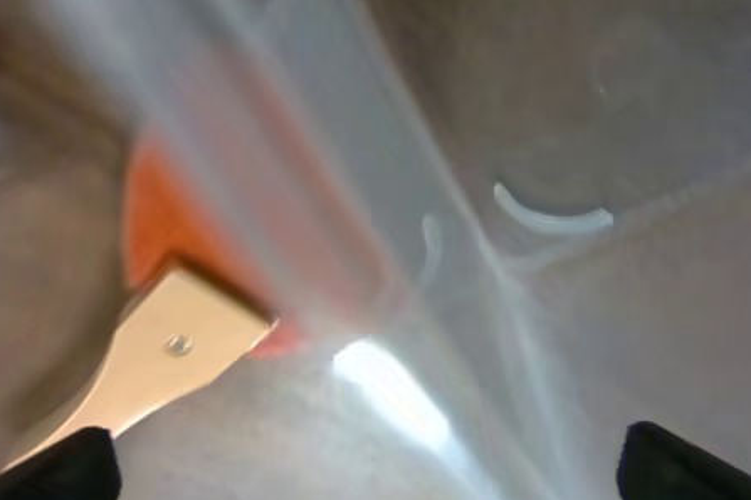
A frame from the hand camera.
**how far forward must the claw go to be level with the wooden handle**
Still 6.9 cm.

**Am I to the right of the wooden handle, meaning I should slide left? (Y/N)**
Y.

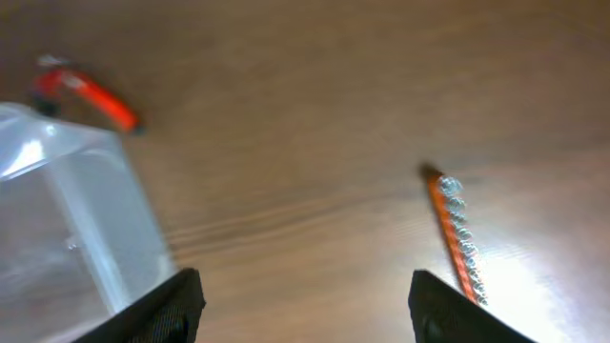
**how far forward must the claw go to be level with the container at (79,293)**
Still 14.8 cm.

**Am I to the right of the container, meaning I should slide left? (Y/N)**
Y.

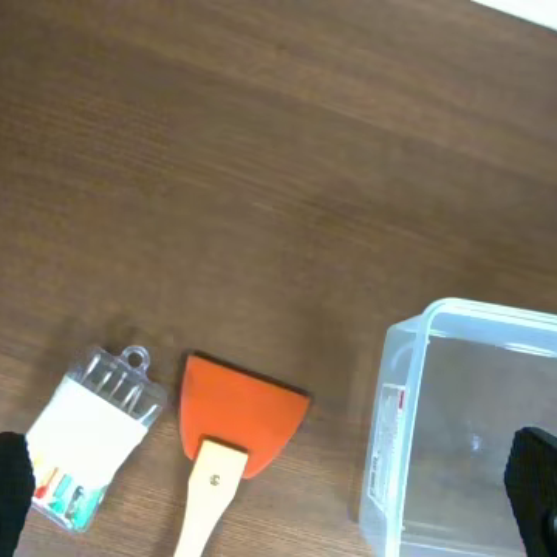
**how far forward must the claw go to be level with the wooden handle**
Still 18.6 cm.

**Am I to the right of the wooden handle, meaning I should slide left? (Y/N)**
Y.

